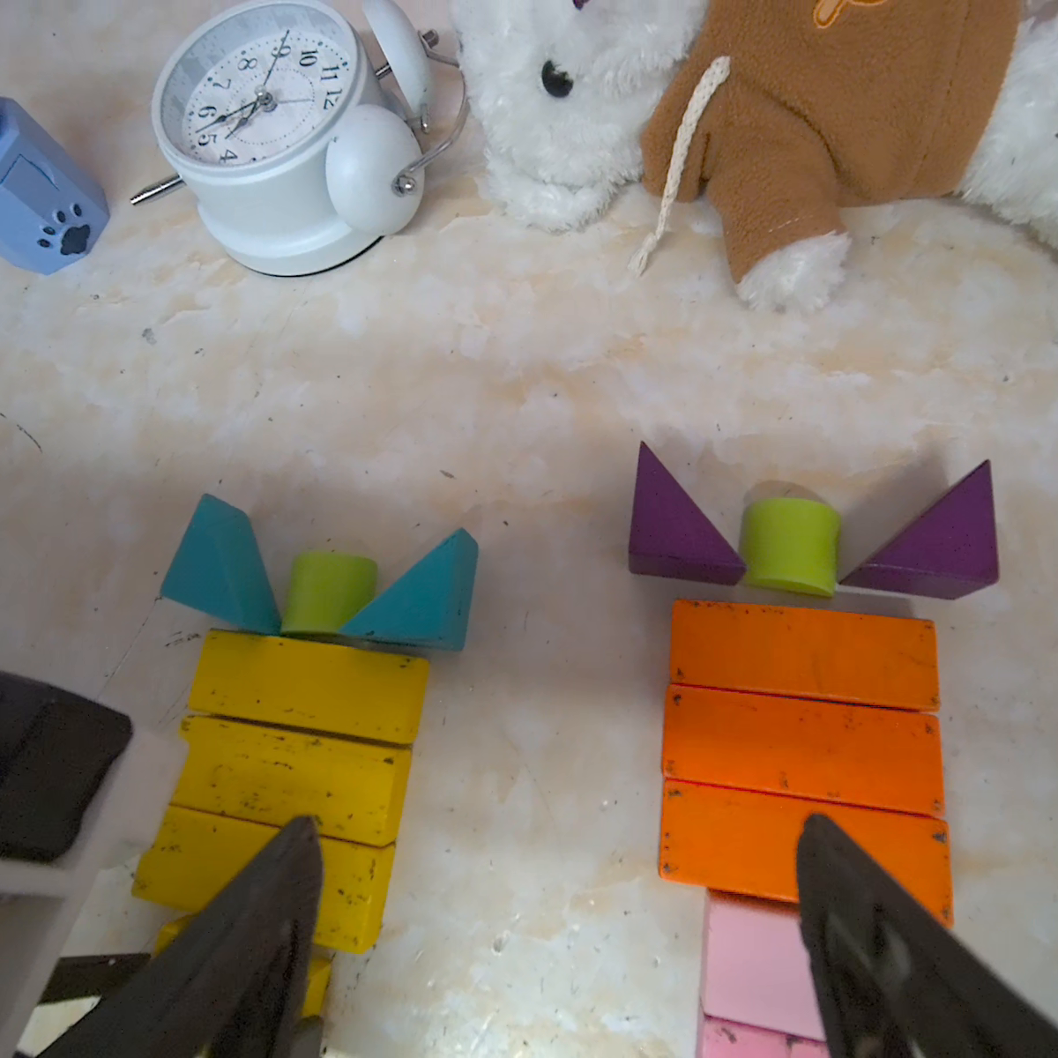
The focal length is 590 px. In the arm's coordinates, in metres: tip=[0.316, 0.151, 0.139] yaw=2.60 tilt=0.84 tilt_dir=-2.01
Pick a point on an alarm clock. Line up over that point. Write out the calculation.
Alarm clock: at (283, 130)
Where the gripper would land: (592, 808)
Gap right in the picture ≈ -0.134 m
Gap up in the picture ≈ 0.265 m
Picture right, in the arm's axes = (cos(yaw), sin(yaw)) = (cos(2.60), sin(2.60)) = (-0.857, 0.516)
Picture up, in the arm's axes = (-sin(yaw), cos(yaw)) = (-0.516, -0.857)
Move = gap right × picture right + gap up × picture up = -0.134 × (-0.857, 0.516) + 0.265 × (-0.516, -0.857) = (-0.022, -0.296) m
Target = tip + move = (0.316, 0.151) + (-0.022, -0.296) = (0.294, -0.145) m
Distance to move = √((-0.022)² + (-0.296)²) = 0.297 m
Lined up to begin with (within 0.02 m)? 0.297 ≥ 0.02, so no
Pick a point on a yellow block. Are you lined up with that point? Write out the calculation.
Yellow block: at (330, 689)
Where the gripper would land: (592, 808)
Gap right in the picture ≈ -0.099 m
Gap up in the picture ≈ 0.038 m
Picture right, in the arm's axes = (cos(yaw), sin(yaw)) = (cos(2.60), sin(2.60)) = (-0.857, 0.516)
Picture up, in the arm's axes = (-sin(yaw), cos(yaw)) = (-0.516, -0.857)
Move = gap right × picture right + gap up × picture up = -0.099 × (-0.857, 0.516) + 0.038 × (-0.516, -0.857) = (0.065, -0.084) m
Target = tip + move = (0.316, 0.151) + (0.065, -0.084) = (0.381, 0.067) m
Distance to move = √(0.065² + (-0.084)²) = 0.106 m
Lined up (within 0.02 m)? 0.106 ≥ 0.02, so no
